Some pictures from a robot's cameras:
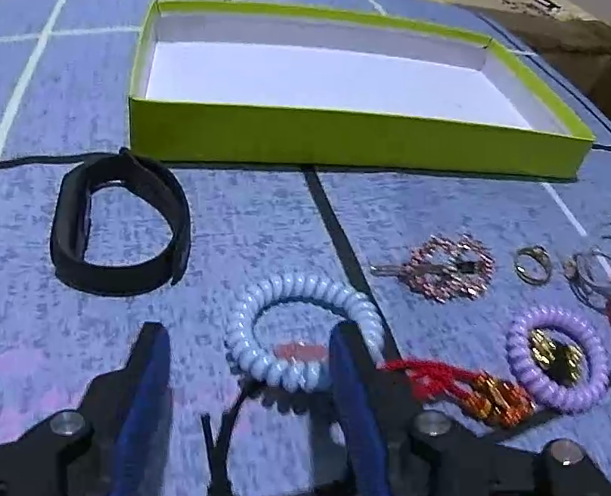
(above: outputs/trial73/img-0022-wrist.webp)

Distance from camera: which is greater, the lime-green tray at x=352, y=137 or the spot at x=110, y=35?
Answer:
The spot at x=110, y=35
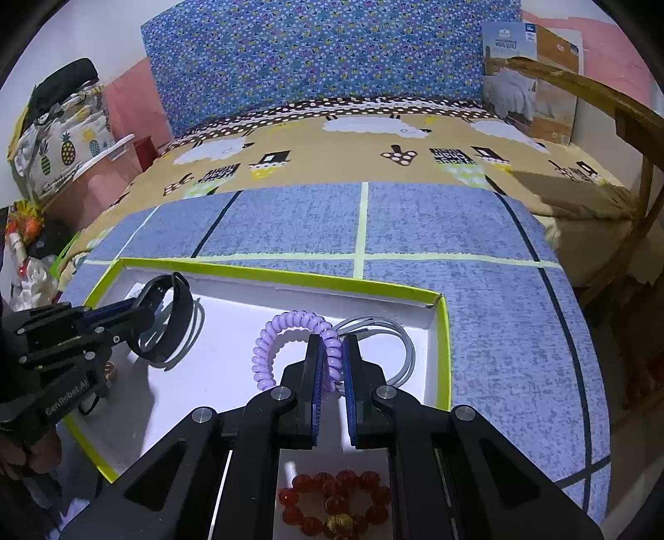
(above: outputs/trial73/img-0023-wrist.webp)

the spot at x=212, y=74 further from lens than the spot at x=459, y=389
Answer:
Yes
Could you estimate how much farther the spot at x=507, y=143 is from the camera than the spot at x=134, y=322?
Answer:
~43.6 centimeters
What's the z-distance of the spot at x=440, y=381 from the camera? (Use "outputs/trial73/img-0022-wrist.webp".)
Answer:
~15.1 centimeters
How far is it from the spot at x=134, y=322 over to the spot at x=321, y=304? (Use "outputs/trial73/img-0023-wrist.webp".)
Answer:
~12.6 centimeters
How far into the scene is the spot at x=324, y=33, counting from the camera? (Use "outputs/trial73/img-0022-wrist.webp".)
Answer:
~32.3 centimeters
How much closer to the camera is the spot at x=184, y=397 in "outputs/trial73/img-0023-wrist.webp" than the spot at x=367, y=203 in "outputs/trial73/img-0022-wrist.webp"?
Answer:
9.0 centimeters
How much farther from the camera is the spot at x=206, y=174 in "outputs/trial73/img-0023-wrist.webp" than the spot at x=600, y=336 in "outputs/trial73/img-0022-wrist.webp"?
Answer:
36.8 centimeters
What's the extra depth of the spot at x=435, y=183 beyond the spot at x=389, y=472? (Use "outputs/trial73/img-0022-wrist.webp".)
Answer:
~16.7 centimeters
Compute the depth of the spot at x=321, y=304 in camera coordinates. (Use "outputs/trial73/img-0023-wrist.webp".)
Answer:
~15.1 centimeters
